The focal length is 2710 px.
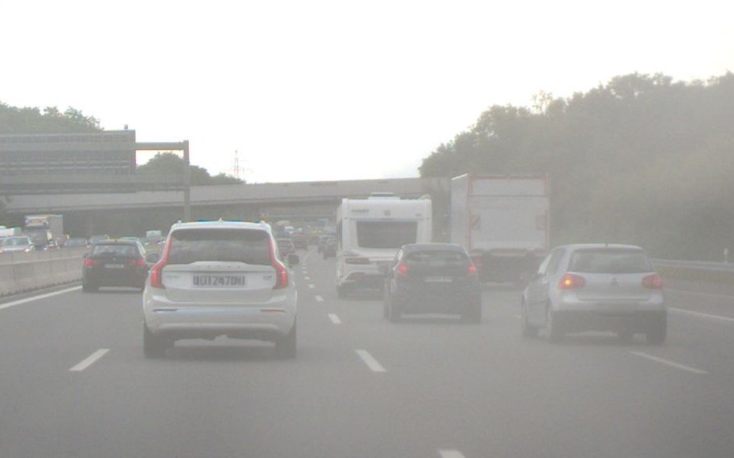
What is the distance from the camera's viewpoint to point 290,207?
32.5 meters

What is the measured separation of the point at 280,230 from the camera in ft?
106

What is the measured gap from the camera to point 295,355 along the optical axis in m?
32.3

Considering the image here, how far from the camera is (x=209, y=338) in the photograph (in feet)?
108

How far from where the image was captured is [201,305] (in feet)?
106

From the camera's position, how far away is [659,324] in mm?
38689

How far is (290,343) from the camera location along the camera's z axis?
1278 inches

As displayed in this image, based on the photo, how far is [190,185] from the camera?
105 ft
